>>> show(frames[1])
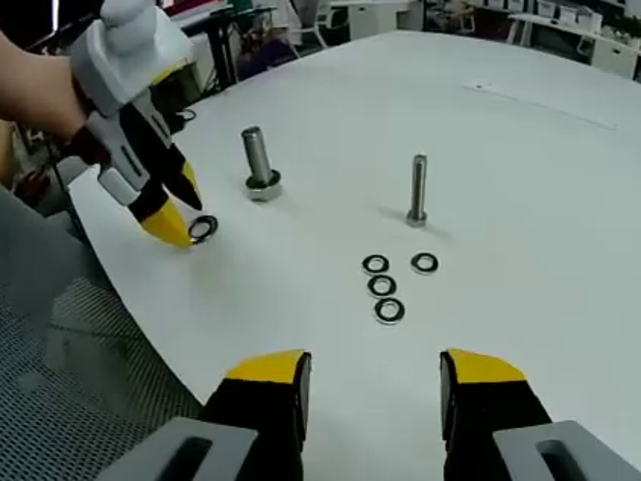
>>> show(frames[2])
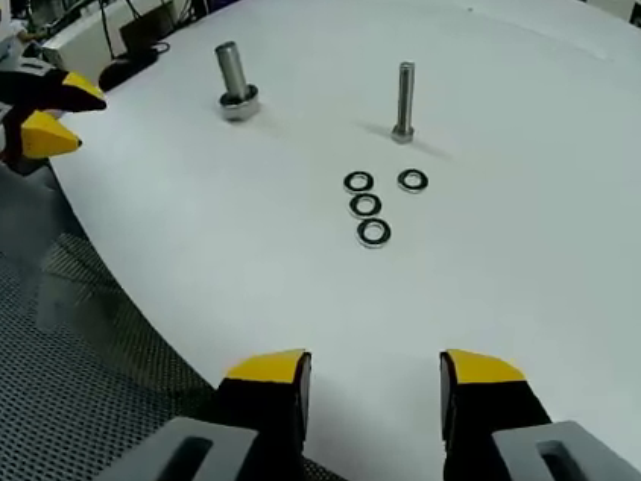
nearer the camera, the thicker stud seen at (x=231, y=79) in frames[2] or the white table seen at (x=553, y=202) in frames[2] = The white table.
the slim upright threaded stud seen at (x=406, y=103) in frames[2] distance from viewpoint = 19.5cm.
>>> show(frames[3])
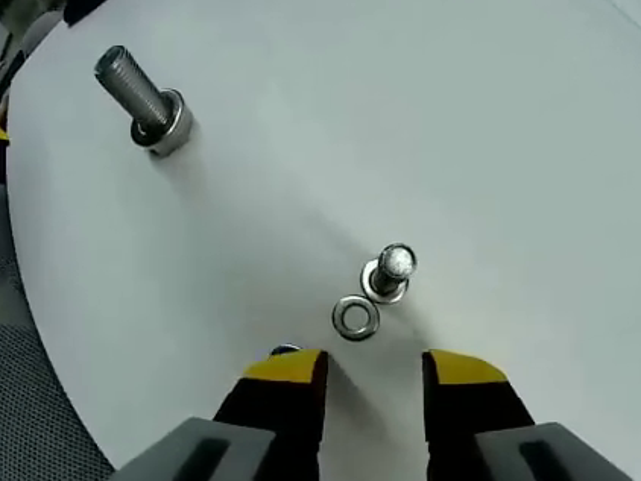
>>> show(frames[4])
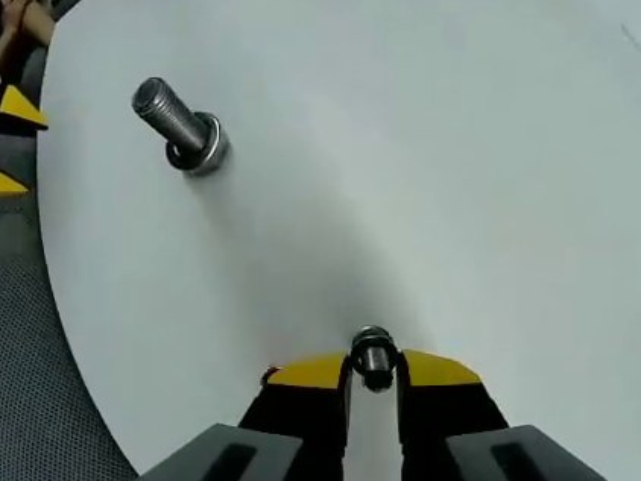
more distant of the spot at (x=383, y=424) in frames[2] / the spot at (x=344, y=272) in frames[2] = The spot at (x=344, y=272) in frames[2].
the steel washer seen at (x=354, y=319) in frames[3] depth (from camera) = 13.2cm.
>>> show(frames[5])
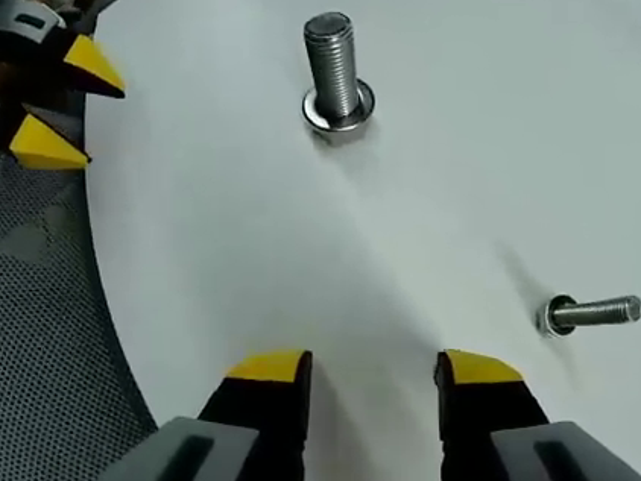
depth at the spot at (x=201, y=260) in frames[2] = 18.7cm.
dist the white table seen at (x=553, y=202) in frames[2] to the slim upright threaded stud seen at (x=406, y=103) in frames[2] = 12.2cm.
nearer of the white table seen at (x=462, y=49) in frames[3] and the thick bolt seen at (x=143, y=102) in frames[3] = The thick bolt.
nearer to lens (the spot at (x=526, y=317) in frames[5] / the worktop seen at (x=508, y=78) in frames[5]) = The spot at (x=526, y=317) in frames[5].
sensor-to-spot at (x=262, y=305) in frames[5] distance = 14.9cm.
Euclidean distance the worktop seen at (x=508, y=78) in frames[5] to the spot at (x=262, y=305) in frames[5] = 19.7cm.
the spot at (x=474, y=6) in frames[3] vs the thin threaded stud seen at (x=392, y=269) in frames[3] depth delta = 8.5cm.
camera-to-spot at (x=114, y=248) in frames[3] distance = 15.6cm.
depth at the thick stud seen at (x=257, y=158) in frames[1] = 27.9cm.
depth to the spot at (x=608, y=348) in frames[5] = 11.1cm.
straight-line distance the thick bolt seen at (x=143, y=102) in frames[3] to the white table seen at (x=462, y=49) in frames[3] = 18.2cm.
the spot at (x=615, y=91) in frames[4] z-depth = 14.7cm.
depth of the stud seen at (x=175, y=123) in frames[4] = 13.4cm.
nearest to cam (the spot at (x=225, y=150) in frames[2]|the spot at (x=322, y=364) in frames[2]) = The spot at (x=322, y=364) in frames[2].
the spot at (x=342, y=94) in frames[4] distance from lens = 17.2cm.
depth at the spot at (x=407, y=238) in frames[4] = 15.6cm.
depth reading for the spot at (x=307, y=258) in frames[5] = 15.1cm.
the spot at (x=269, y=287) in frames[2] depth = 17.1cm.
